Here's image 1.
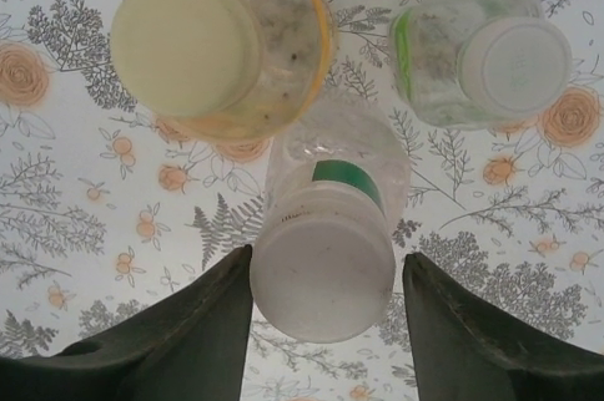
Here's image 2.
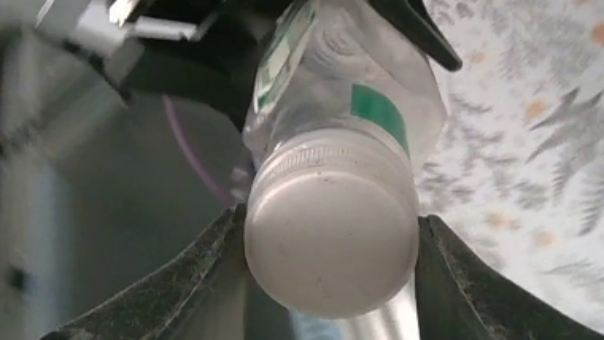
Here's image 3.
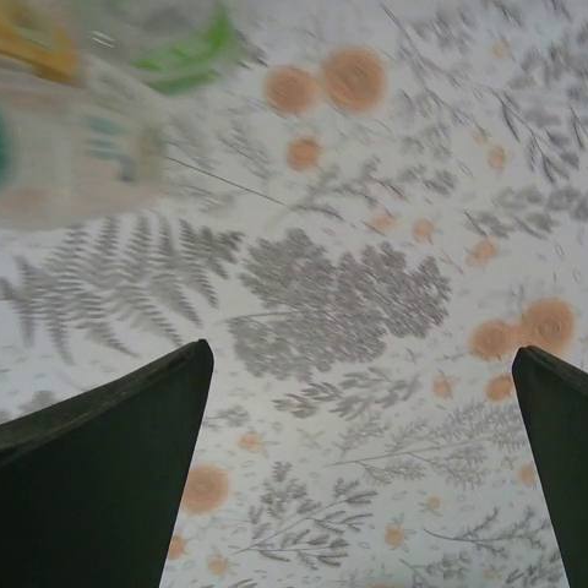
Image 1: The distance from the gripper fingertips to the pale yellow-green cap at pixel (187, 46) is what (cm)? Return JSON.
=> {"answer_cm": 7.5}
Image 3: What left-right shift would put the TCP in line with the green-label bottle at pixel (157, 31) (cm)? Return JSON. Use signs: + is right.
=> {"right_cm": -12.4}
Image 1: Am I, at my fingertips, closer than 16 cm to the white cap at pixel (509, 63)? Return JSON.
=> {"answer": true}
